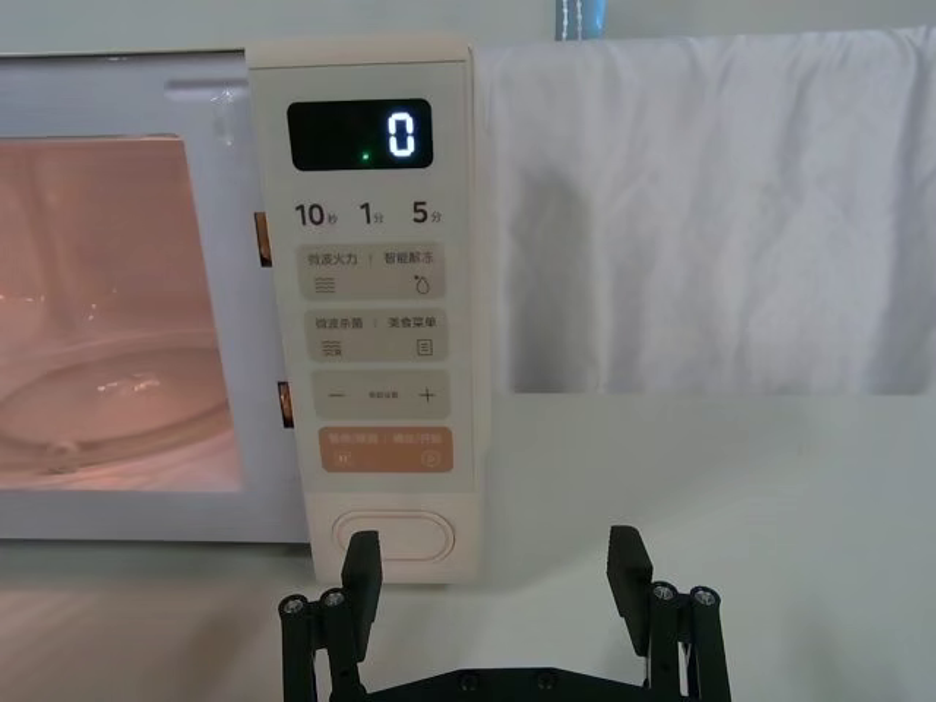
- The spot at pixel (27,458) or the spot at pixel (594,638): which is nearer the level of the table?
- It's the spot at pixel (594,638).
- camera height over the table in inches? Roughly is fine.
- The camera is at 9 inches.
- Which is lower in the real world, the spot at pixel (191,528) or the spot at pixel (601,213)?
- It's the spot at pixel (191,528).
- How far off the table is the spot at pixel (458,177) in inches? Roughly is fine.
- Its height is 8 inches.
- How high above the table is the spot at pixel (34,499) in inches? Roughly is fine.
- It's 2 inches up.
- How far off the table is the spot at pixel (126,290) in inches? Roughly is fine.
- It's 3 inches up.
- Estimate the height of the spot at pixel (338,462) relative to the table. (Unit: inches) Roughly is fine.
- It's 3 inches up.
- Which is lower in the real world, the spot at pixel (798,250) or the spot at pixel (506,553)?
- It's the spot at pixel (506,553).
